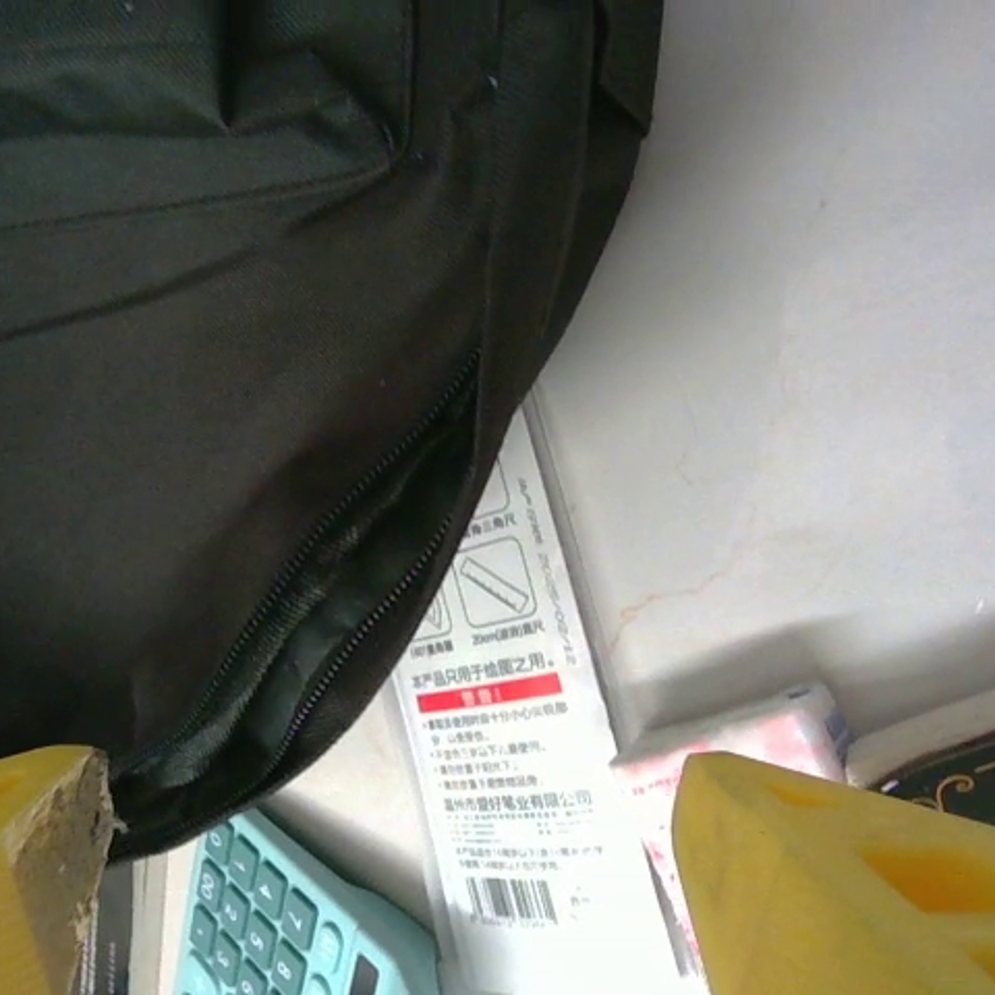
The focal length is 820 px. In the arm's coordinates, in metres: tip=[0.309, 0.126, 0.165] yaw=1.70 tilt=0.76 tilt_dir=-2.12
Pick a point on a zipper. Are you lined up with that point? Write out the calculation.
Zipper: pixel (322, 602)
Where the gripper would land if lowered straight down: (728, 617)
Offset right in the image: about -0.056 m
Offset up in the image: about 0.010 m
Image right, in the arm's axes = (cos(yaw), sin(yaw)) = (cos(1.70), sin(1.70)) = (-0.129, 0.992)
Image up, in the arm's axes = (-sin(yaw), cos(yaw)) = (-0.992, -0.129)
Move = offset right * image right + offset up * image up = -0.056 * (-0.129, 0.992) + 0.010 * (-0.992, -0.129) = (-0.003, -0.057) m
Target = tip + move = (0.309, 0.126) + (-0.003, -0.057) = (0.306, 0.069) m
Distance to move = sqrt((-0.003)^2 + (-0.057)^2) = 0.057 m
Lined up (within 0.02 m)? 0.057 >= 0.02, so no
